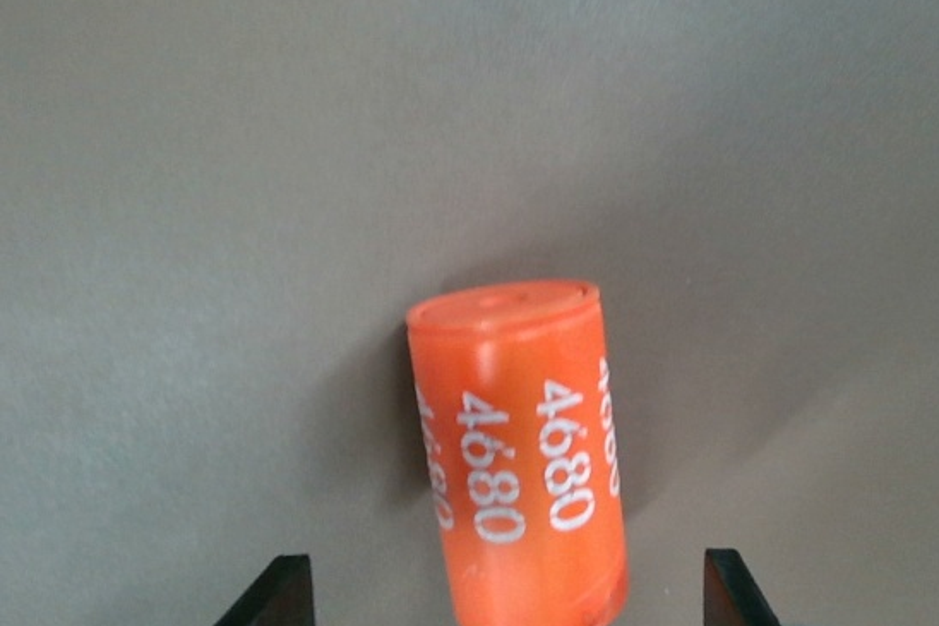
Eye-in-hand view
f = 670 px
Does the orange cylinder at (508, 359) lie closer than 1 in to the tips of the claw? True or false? False.
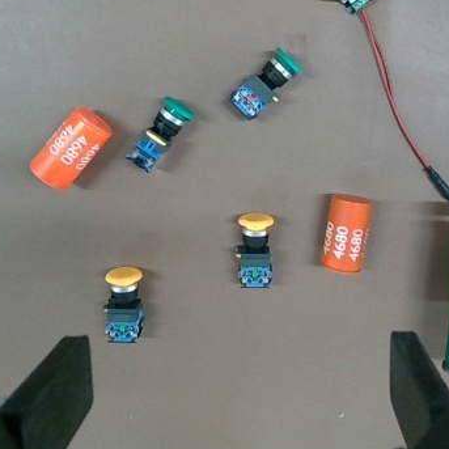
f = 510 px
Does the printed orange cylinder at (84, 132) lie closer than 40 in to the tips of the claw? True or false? True.
